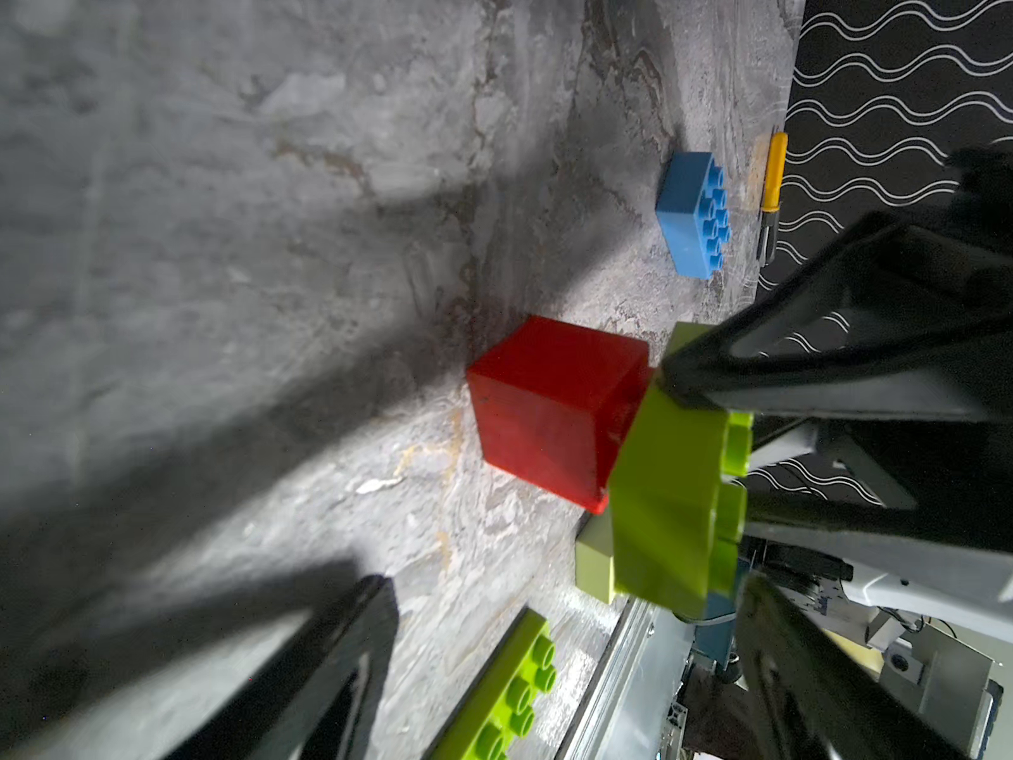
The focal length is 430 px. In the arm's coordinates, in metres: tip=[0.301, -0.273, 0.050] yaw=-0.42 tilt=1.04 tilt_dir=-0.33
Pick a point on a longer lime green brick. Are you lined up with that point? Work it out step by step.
Longer lime green brick: at (494, 719)
Where the gripper would land if lowered vertically: (438, 530)
Error right in the picture ≈ 0.007 m
Error up in the picture ≈ -0.079 m
Picture right, in the arm's axes = (cos(yaw), sin(yaw)) = (cos(-0.42), sin(-0.42)) = (0.913, -0.408)
Picture up, in the arm's axes = (-sin(yaw), cos(yaw)) = (0.408, 0.913)
Move = error right × picture right + error up × picture up = 0.007 × (0.913, -0.408) + (-0.079) × (0.408, 0.913) = (-0.026, -0.075) m
Target = tip + move = (0.301, -0.273) + (-0.026, -0.075) = (0.275, -0.348) m
Length of the move = √((-0.026)² + (-0.075)²) = 0.079 m
Lined up (within 0.02 m)? 0.079 ≥ 0.02, so no
